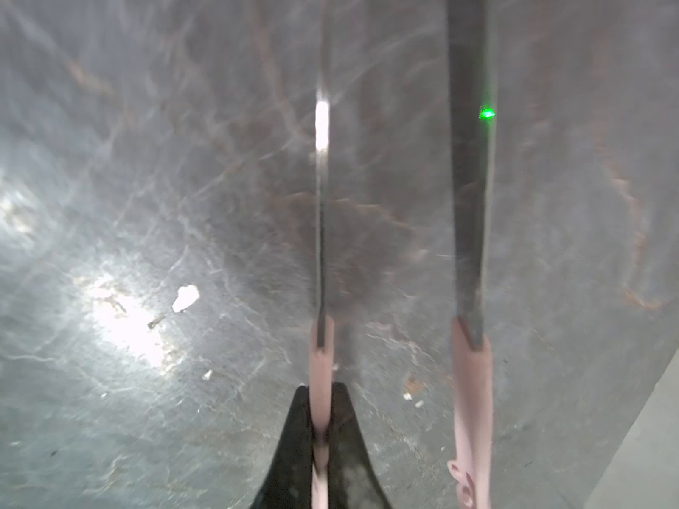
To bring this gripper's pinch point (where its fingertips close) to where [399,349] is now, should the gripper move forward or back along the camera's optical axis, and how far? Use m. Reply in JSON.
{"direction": "forward", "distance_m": 0.041}

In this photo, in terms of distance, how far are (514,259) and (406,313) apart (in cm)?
5.6

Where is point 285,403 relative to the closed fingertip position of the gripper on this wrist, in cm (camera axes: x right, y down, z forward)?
(-1.8, 1.4, 2.9)

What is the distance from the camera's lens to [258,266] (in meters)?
0.089

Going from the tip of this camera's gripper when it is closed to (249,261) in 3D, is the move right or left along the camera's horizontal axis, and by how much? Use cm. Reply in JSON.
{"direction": "left", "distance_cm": 2.2}

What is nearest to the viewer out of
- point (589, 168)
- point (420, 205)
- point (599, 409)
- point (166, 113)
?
point (166, 113)

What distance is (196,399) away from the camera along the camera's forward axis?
10.6 centimetres

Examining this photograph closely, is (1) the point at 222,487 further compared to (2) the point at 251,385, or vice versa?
(1) the point at 222,487

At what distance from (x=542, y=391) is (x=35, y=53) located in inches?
12.10

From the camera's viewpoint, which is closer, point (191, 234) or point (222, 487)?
point (191, 234)

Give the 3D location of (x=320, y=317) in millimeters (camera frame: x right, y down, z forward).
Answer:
(-8, 22, 109)

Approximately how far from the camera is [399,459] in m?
0.197

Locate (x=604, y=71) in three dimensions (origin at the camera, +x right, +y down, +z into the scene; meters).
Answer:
(0.093, -0.061, 0.105)

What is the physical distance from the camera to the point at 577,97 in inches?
4.16

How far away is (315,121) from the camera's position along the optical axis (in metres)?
0.075

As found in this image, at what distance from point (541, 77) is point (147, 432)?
0.597 ft

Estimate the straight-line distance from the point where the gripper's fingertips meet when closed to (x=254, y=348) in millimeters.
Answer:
30

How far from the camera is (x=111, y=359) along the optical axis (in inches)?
3.36

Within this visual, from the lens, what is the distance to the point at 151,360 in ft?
0.298

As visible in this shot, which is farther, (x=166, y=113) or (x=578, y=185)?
(x=578, y=185)

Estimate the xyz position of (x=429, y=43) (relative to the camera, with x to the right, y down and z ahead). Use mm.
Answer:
(24, -54, 77)

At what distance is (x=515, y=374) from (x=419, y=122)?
18.1 cm

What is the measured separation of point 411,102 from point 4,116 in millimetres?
95

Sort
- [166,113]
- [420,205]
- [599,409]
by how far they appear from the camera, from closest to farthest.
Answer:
[166,113] < [420,205] < [599,409]

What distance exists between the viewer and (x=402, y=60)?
0.077 m

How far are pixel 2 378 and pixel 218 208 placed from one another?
0.077 metres

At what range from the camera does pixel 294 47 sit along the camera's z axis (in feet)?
0.215
